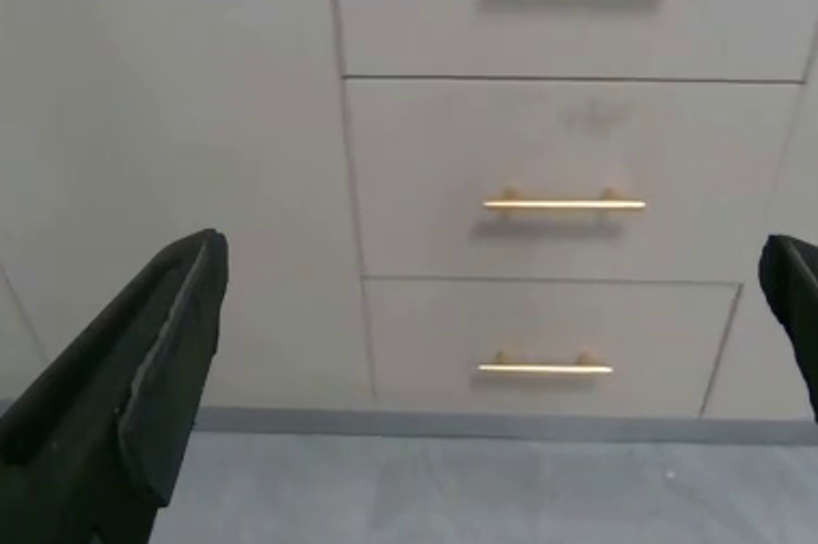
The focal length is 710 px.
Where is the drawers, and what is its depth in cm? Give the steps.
Pixel: (564, 141)
Edges: (359, 175), (769, 185)
Span in the image = sqrt((769 - 359)^2 + (185 - 175)^2) = 410 px
Actual span ≈ 38.2 cm
Depth = focal length * actual span / span in the image = 710 * 38.2 / 410 = 66.2 cm
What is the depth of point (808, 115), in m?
0.61
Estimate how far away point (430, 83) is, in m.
0.60
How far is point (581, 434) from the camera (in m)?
0.94
